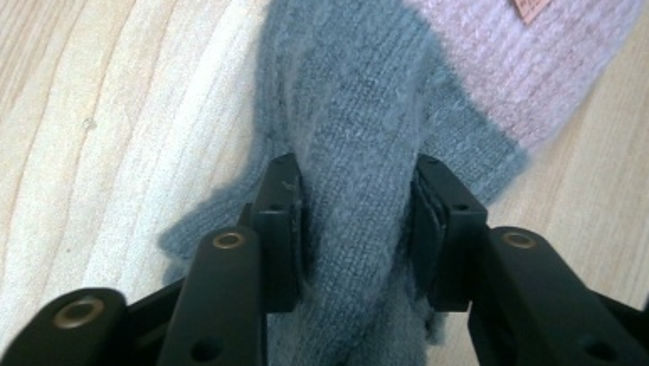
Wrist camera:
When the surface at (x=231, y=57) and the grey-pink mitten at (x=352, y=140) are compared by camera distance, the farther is the surface at (x=231, y=57).
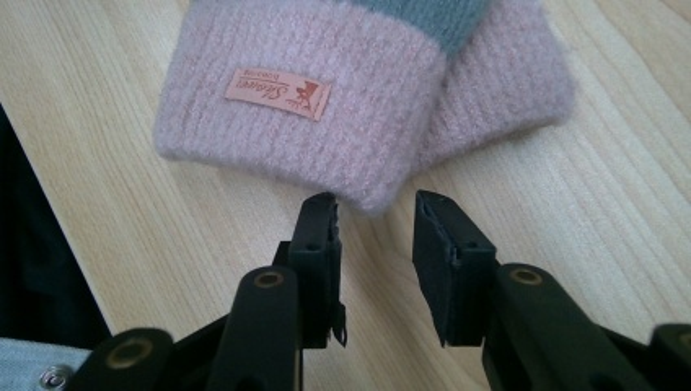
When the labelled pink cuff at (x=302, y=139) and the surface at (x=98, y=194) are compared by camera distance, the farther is the surface at (x=98, y=194).
